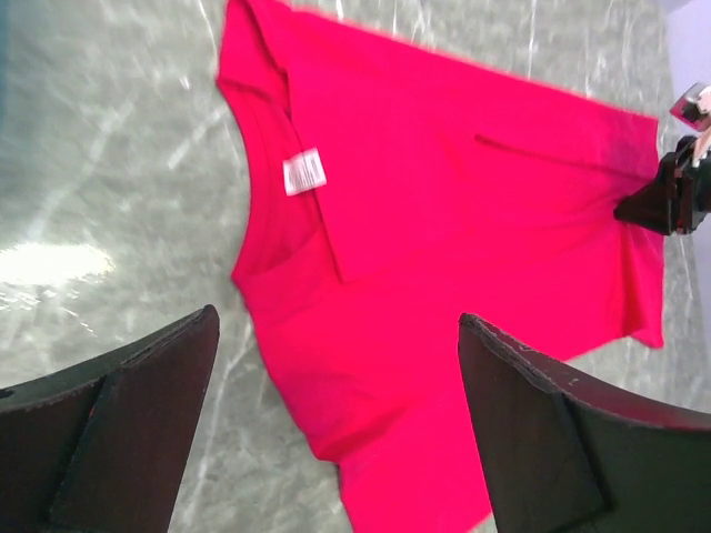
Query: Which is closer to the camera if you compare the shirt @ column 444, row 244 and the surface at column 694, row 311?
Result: The shirt @ column 444, row 244 is closest.
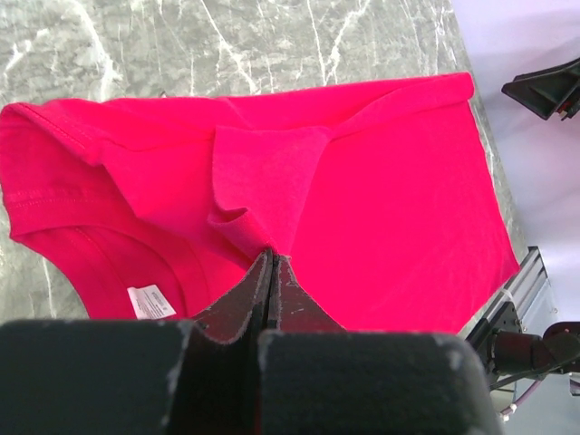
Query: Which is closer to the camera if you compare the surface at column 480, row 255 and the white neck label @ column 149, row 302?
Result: The white neck label @ column 149, row 302 is closest.
